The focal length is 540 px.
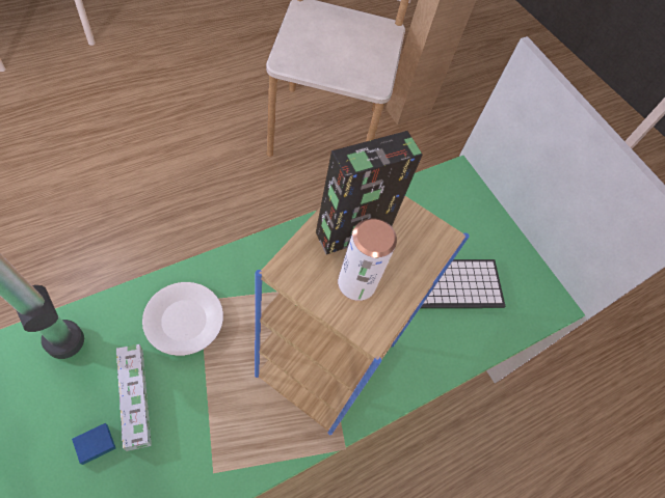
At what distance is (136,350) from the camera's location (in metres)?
1.133

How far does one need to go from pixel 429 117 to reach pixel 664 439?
154.4 centimetres

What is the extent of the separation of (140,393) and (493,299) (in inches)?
32.65

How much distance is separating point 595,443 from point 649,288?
0.702 m

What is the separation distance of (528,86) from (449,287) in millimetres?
504

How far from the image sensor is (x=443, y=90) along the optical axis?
100.00 inches

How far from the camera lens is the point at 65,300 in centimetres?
182.5

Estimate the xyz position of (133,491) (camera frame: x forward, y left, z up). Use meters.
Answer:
(1.041, 0.382, -0.466)

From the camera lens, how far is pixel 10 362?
3.695ft

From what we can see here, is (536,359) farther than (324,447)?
Yes

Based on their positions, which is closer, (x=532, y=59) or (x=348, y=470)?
(x=532, y=59)

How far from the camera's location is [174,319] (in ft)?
3.974

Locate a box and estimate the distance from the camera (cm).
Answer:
[133, 397], 108.7 cm

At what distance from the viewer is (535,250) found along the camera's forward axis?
56.33 inches

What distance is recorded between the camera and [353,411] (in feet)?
3.829

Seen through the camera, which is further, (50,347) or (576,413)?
(576,413)

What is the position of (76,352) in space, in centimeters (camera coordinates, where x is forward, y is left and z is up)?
(114.4, 54.0, -21.8)

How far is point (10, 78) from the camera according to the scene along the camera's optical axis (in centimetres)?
225.2

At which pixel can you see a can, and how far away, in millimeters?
[367,258], 632 millimeters

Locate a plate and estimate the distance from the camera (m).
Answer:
[182,319], 1.214 m
